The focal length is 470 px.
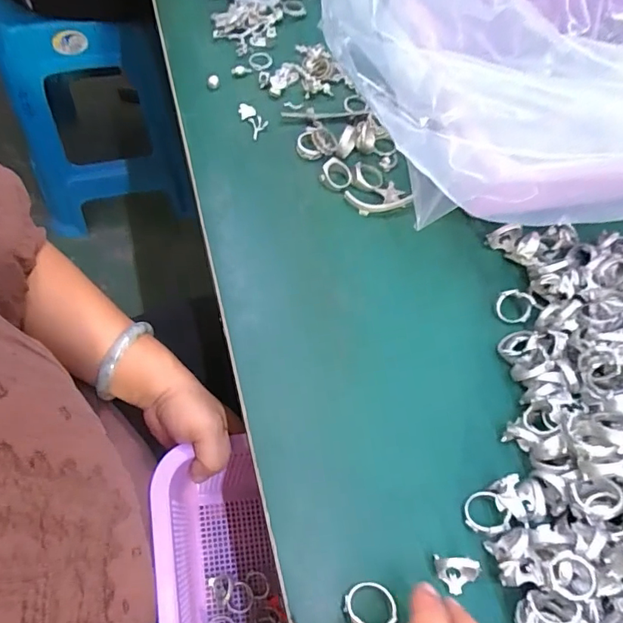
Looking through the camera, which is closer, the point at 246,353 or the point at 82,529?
the point at 82,529

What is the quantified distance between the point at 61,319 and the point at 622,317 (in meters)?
0.382

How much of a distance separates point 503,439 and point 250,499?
0.215m

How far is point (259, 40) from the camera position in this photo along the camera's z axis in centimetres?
44.7

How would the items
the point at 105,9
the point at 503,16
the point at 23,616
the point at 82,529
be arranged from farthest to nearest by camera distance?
the point at 105,9 → the point at 503,16 → the point at 82,529 → the point at 23,616

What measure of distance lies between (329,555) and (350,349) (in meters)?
0.133

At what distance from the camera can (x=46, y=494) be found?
17.9cm

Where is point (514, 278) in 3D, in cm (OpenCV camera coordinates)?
(14.9, -2.2, 37.4)

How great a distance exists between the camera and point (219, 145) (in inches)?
15.75

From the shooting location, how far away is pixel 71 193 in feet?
3.434

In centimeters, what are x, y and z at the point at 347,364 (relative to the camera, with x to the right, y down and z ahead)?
(2.3, 3.8, 32.4)

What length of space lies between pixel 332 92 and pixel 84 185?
2.640ft

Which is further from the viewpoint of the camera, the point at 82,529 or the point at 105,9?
the point at 105,9

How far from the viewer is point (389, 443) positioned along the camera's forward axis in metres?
0.303

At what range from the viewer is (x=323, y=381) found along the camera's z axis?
0.316 m

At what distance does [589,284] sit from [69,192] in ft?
3.409

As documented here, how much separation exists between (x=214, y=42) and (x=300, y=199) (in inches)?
6.95

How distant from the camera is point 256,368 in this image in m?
0.313

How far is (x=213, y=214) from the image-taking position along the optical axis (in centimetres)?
37.1

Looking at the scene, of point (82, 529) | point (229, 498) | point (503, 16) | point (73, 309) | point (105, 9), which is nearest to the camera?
point (82, 529)

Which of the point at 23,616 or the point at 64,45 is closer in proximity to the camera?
the point at 23,616

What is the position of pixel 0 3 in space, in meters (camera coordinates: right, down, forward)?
(-0.495, -0.482, 0.756)

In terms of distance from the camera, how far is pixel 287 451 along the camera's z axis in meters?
0.292
